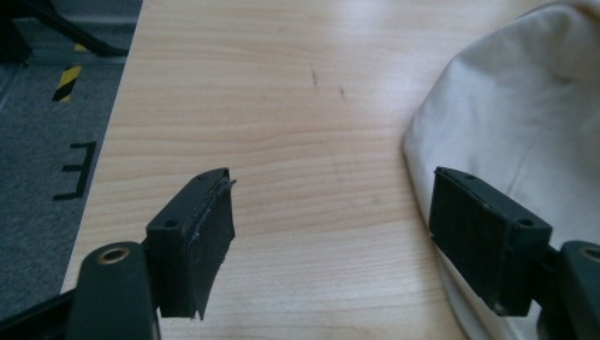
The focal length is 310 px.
Q: Now determine: the spot seen at (522, 121) or the surface at (549, 174), which is farther from the camera?
A: spot seen at (522, 121)
Q: How long would a straight line from the surface at (549, 174) to the surface at (245, 167) be? (Unit: inches) Number only.
A: 6.7
Q: Please report the distance between the lens and the surface at (362, 133). (Unit: inches) Number only.
A: 8.9
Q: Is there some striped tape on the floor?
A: Yes, there is.
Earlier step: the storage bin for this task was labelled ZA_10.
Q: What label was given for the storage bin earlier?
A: ZA_10
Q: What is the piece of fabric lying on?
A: The fabric is lying on a wooden table.
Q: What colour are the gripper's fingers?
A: Black
